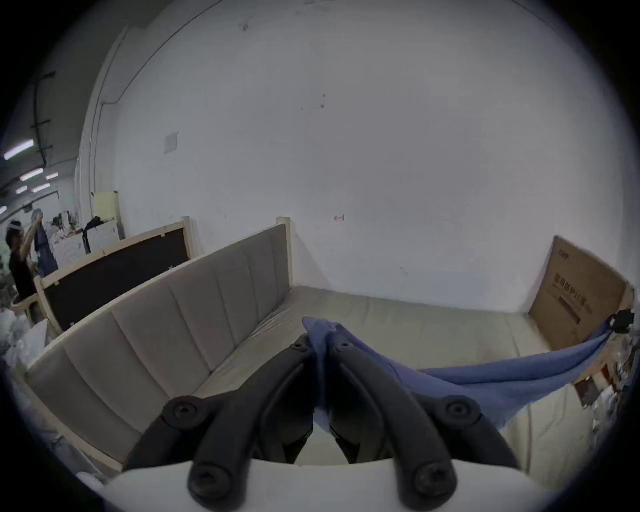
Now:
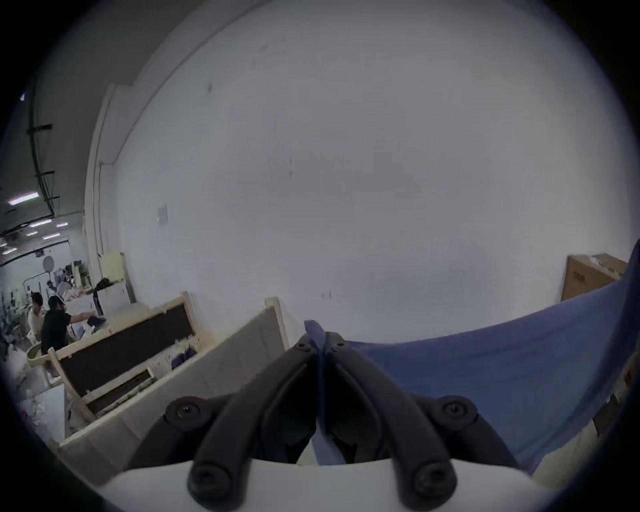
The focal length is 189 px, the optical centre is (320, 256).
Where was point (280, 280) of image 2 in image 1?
[293, 200]
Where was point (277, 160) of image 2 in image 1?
[309, 91]
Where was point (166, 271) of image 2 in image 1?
[164, 201]
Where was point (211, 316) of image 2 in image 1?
[209, 243]
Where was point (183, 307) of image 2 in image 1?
[182, 232]
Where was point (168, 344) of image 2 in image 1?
[161, 273]
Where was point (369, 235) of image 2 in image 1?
[387, 165]
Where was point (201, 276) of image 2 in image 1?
[206, 200]
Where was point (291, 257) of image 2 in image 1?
[309, 178]
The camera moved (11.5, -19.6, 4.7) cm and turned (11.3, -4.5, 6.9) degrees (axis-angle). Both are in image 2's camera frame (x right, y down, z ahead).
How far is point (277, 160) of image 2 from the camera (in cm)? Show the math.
In image 1: (309, 91)
Lens distortion: too large to triangulate
Depth ≈ 78.0 cm
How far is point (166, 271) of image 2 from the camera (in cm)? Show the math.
In image 1: (164, 201)
Lens distortion: too large to triangulate
Depth ≈ 136.0 cm
